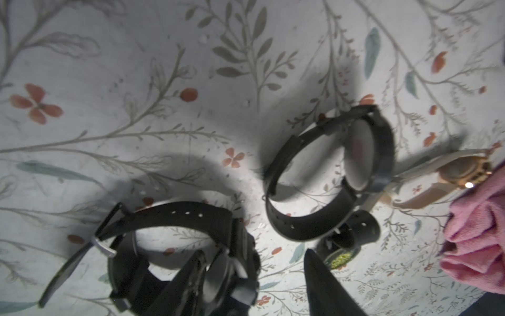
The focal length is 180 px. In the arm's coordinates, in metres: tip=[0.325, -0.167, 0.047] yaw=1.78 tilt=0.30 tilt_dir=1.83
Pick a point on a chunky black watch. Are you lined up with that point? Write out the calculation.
Chunky black watch: at (369, 144)
Going straight down, the gripper lands at: (252, 258)
Error right in the image ≈ 0.059 m
Error up in the image ≈ 0.055 m
Image right, in the arm's axes = (cos(yaw), sin(yaw)) = (cos(1.78), sin(1.78)) = (-0.208, 0.978)
Image up, in the arm's axes = (-sin(yaw), cos(yaw)) = (-0.978, -0.208)
Move = error right · image right + error up · image up = 0.059 · (-0.208, 0.978) + 0.055 · (-0.978, -0.208) = (-0.066, 0.046) m
Target = tip + move = (0.325, -0.167) + (-0.066, 0.046) = (0.259, -0.121) m
Length of the move = √((-0.066)² + 0.046²) = 0.080 m
Lined up (within 0.02 m)? 0.080 ≥ 0.02, so no
